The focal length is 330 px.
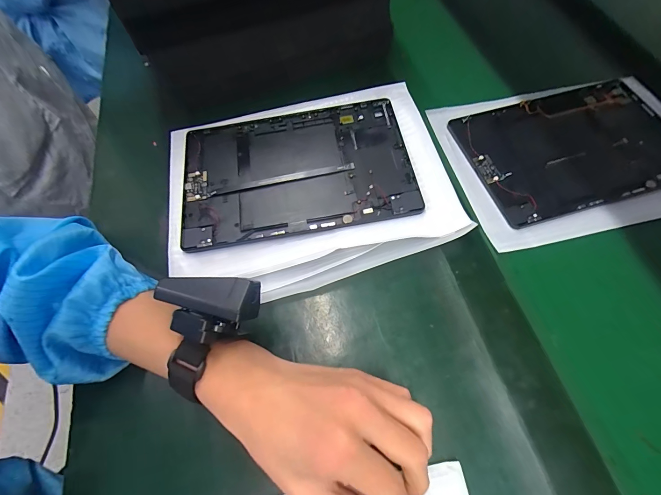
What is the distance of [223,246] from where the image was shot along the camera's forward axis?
319 millimetres

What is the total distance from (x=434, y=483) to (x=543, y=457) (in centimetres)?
8.2

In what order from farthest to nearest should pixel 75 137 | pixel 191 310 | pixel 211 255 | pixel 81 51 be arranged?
1. pixel 81 51
2. pixel 75 137
3. pixel 211 255
4. pixel 191 310

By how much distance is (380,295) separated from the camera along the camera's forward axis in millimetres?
306

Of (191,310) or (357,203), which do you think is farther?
(357,203)

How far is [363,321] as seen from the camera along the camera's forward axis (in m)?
0.296

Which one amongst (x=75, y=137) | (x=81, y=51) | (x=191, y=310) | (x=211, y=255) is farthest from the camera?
(x=81, y=51)

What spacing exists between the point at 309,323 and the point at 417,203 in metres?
0.153

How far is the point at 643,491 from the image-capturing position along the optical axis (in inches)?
9.22

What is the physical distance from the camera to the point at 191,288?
0.236 metres

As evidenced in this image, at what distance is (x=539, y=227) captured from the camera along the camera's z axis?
32.5cm

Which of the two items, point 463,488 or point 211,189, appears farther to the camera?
point 211,189

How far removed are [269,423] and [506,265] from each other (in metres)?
0.246

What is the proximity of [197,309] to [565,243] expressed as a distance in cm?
33.4

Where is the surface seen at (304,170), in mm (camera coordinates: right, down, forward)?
(-28, -82, 347)

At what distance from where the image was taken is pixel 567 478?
0.232 m

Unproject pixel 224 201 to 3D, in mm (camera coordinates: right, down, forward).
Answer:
(-111, -48, 342)

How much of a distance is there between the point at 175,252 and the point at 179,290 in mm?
95

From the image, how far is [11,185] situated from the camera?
18.36 inches

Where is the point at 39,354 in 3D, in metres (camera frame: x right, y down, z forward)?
(-0.212, 0.078, 0.240)

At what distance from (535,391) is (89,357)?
356 millimetres

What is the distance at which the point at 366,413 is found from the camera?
0.194 m

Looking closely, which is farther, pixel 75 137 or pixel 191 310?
pixel 75 137
